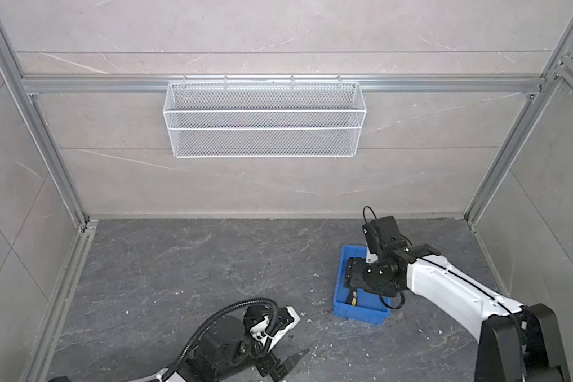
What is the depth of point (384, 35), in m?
0.869
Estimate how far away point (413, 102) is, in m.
0.996
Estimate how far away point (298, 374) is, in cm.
92.2
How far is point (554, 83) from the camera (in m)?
0.925
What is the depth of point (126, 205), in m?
1.241
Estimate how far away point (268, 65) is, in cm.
92.3
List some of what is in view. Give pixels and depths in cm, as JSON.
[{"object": "white wire mesh basket", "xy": [199, 127], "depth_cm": 95.9}]
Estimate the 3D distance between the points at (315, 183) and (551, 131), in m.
0.573
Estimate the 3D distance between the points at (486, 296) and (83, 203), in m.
1.096
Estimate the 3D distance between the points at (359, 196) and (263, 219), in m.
0.292
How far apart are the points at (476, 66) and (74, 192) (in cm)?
108.2
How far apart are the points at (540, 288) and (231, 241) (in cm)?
79.4
